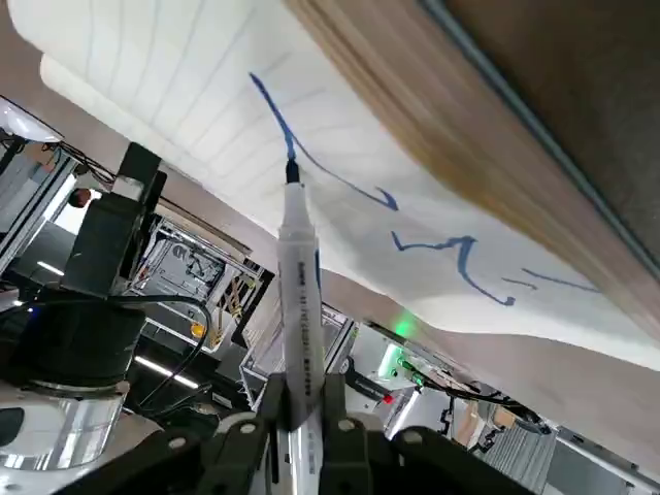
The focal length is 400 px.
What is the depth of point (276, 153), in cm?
12.4
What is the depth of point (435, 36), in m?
0.057
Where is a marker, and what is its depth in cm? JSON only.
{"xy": [296, 246], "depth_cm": 12.8}
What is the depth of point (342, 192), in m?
0.125
